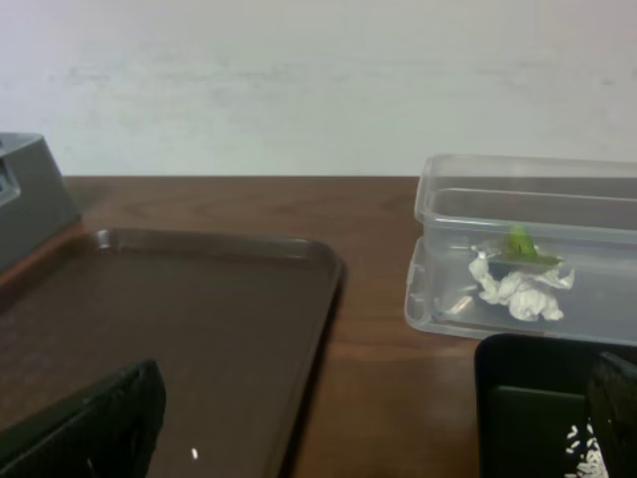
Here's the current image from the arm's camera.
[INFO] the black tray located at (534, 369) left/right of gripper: right
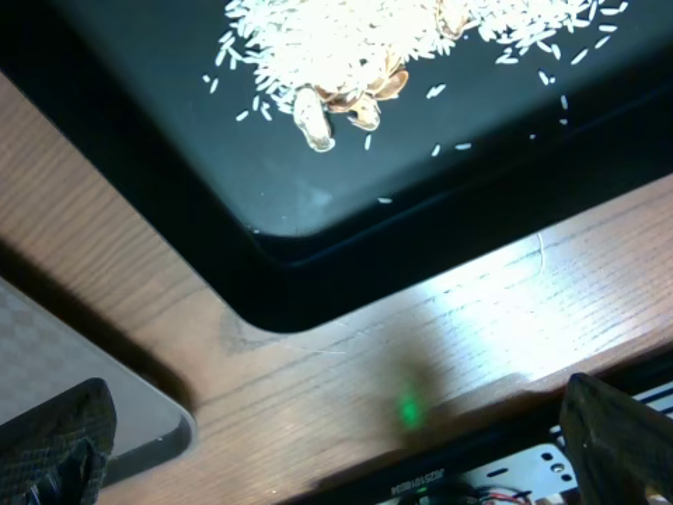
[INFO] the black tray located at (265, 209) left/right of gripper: left
